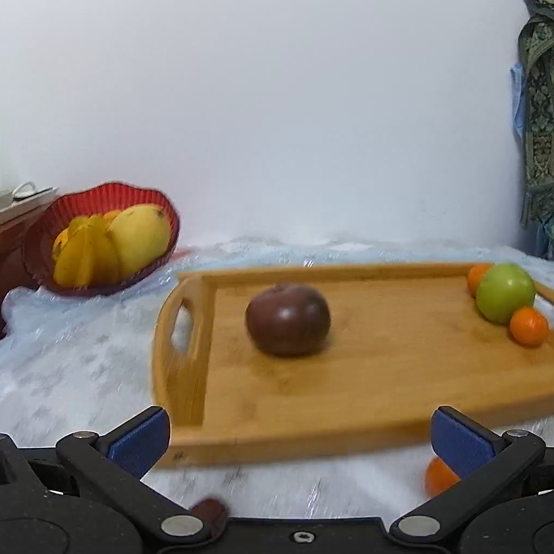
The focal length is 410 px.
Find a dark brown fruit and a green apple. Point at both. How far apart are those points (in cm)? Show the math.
Dark brown fruit: at (288, 320), depth ~ 29.2 cm
Green apple: at (504, 288), depth ~ 33.6 cm
Gap across the image ~ 19.7 cm
Depth gap = 33.6 - 29.2 = 4.4 cm
Straight-line distance = sqrt(gap across the image**2 + depth gap**2) = sqrt(19.7**2 + 4.4**2) = 20.2 cm
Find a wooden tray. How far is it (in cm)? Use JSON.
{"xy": [411, 344], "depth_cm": 32.7}
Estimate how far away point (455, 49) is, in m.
0.63
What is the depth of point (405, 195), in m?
0.75
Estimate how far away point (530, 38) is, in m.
0.60
